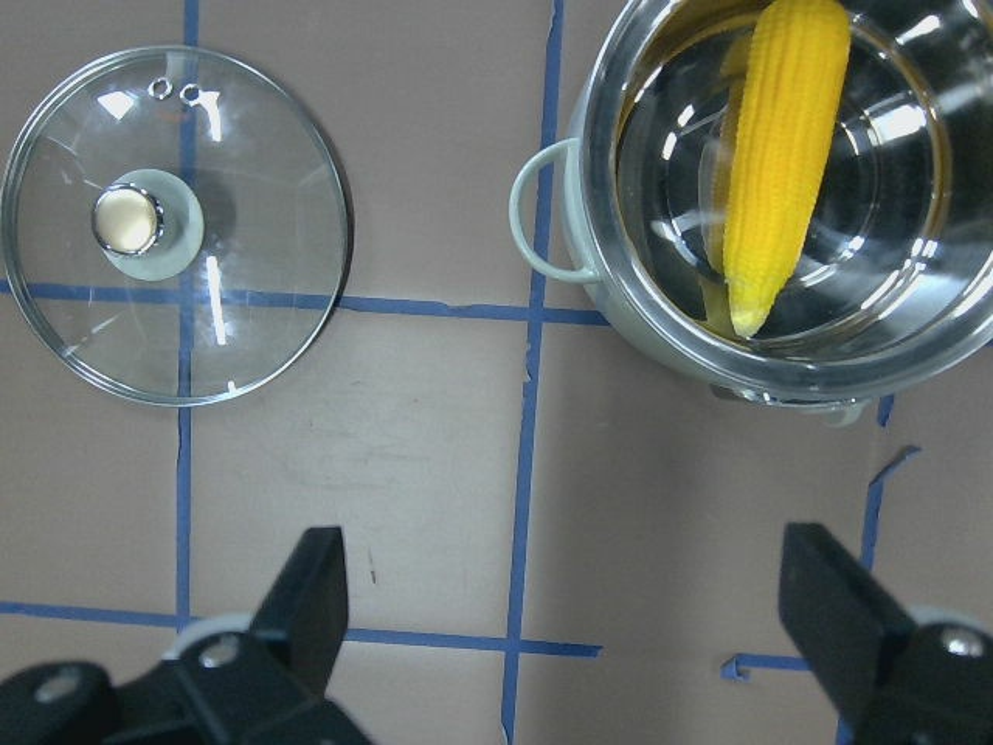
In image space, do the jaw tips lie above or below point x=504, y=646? above
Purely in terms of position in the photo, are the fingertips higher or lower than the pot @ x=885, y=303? lower
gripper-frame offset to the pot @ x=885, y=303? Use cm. 19.4 to the right, 2.4 up, 26.3 forward
